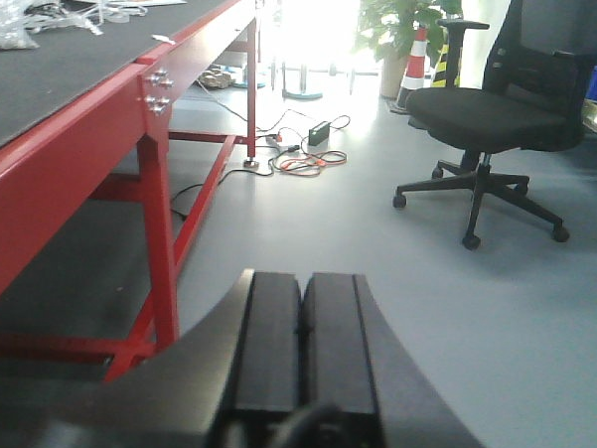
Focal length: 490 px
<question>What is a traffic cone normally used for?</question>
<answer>It is normally used to mark off hazards or guide people and vehicles around an area.</answer>
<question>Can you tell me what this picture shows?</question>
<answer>A robot gripper's view of an indoor room with a red-framed table on the left, an office chair on the right, and cables lying on a grey floor.</answer>
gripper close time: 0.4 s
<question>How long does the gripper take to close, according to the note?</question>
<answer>The gripper close time is 0.4 s.</answer>
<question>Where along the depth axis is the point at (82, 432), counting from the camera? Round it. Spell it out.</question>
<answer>Six centimetres.</answer>
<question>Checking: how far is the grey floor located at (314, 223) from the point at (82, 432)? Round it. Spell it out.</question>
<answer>One hundred eighty-seven centimetres.</answer>
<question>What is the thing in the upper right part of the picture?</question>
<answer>It is a black office chair on wheels.</answer>
